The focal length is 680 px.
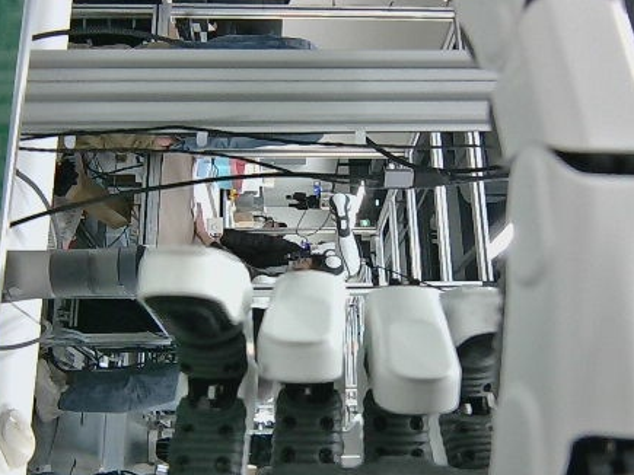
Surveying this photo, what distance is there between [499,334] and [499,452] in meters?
0.02

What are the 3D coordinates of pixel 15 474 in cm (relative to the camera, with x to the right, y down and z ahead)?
(-45.4, 35.6, 99.1)

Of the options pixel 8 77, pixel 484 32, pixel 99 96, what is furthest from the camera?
pixel 99 96

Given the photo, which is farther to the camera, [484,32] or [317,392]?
[317,392]

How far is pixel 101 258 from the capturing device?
958mm

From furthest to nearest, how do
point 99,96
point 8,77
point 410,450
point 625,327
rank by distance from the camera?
point 99,96, point 8,77, point 410,450, point 625,327

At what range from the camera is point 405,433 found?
0.16 metres

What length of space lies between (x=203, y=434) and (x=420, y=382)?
0.06 metres

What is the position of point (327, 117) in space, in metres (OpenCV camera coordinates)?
(0.008, -0.094, 0.540)

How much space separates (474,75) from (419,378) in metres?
0.42

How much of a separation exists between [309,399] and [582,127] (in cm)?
12.1

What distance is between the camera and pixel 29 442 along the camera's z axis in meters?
0.99

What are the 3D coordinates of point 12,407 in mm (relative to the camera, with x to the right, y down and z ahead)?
(-454, 253, 988)

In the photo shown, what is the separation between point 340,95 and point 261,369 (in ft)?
1.28

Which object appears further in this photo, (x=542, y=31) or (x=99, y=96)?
(x=99, y=96)

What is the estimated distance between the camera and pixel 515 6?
10.3 centimetres

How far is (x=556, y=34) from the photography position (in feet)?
0.32

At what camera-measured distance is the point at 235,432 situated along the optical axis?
0.18 metres

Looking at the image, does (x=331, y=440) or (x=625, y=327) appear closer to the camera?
(x=625, y=327)

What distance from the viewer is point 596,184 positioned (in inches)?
3.50

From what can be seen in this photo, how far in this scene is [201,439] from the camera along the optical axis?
18.0 cm

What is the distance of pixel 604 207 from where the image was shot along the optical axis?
8.8cm
